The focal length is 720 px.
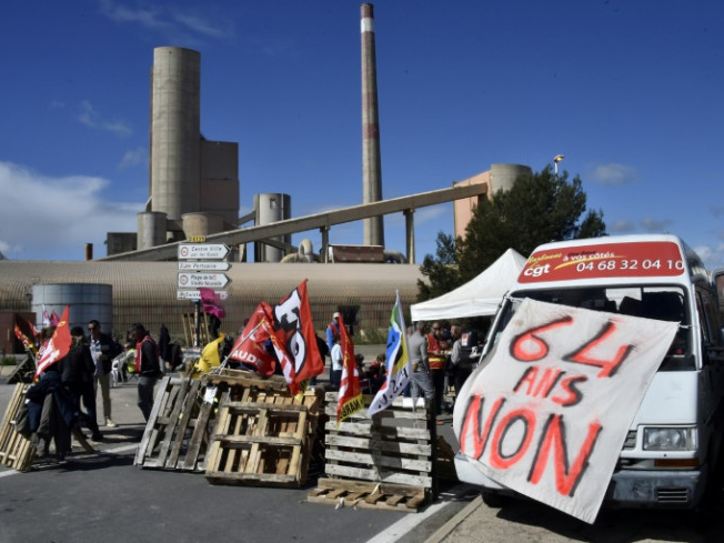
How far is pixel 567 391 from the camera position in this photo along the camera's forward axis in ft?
19.3

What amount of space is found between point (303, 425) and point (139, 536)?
2.25m

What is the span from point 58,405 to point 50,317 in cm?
579

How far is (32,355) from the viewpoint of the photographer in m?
10.9

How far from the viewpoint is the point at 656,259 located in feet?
23.8

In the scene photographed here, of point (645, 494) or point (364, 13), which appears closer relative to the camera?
point (645, 494)

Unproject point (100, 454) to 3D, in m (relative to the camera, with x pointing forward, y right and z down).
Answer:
(9.85, -3.60, 2.52)

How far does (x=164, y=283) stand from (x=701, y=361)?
38297mm

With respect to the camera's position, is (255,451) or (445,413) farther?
(445,413)

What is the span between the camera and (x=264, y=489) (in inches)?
306

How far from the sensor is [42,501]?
24.0 feet

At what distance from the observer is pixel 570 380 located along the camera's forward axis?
5945 mm

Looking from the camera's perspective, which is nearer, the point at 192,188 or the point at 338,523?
the point at 338,523

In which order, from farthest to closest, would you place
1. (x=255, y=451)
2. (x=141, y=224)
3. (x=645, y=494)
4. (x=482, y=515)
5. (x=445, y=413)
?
(x=141, y=224) → (x=445, y=413) → (x=255, y=451) → (x=482, y=515) → (x=645, y=494)

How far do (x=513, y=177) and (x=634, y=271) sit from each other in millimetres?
47289

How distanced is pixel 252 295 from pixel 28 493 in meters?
35.0

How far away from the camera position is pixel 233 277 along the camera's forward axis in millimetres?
43697

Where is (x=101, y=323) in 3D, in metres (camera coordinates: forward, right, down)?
(26.54, -9.66, 1.94)

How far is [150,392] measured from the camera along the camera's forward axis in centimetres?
1121

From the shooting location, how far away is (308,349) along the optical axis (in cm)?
833

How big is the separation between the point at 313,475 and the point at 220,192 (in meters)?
55.8

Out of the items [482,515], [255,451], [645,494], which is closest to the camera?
[645,494]

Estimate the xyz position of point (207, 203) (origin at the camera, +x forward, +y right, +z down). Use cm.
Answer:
(6205, -1340, -586)
